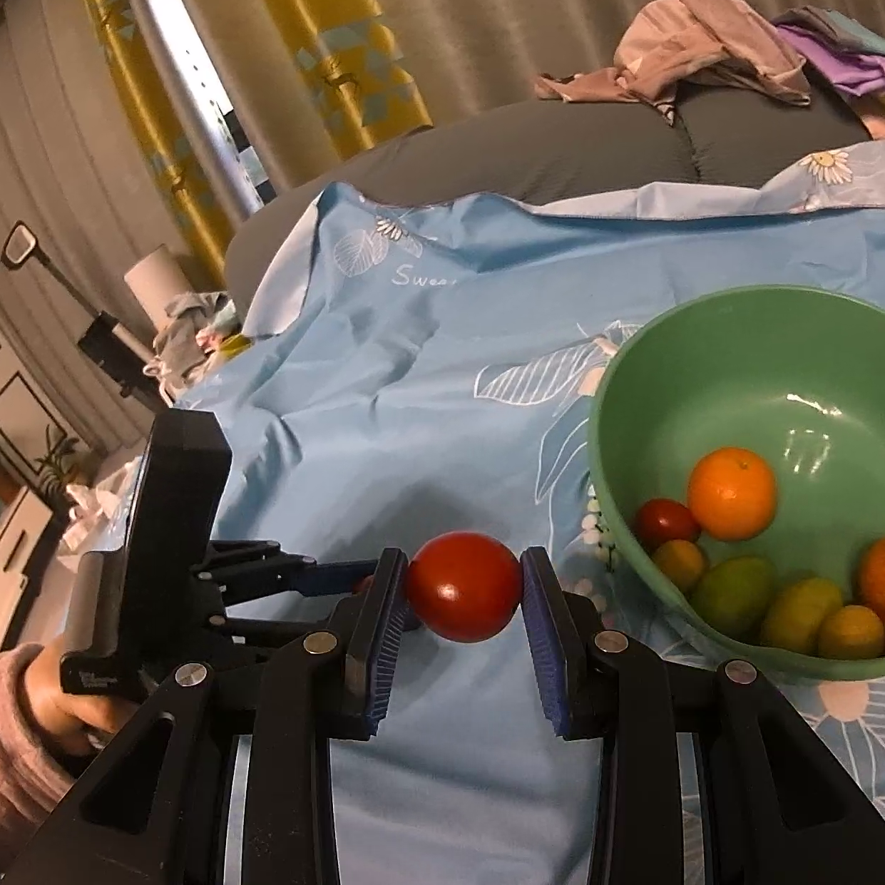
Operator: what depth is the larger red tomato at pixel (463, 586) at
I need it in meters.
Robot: Maybe 0.11 m.
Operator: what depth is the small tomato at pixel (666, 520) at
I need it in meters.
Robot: Maybe 0.19 m.
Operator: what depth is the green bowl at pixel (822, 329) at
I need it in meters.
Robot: Maybe 0.18 m.
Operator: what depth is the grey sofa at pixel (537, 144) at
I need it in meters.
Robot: Maybe 0.45 m.
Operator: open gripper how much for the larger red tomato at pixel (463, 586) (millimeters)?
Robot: Something like 31 mm.
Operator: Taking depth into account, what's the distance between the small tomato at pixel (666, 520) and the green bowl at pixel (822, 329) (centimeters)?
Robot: About 15 cm apart.
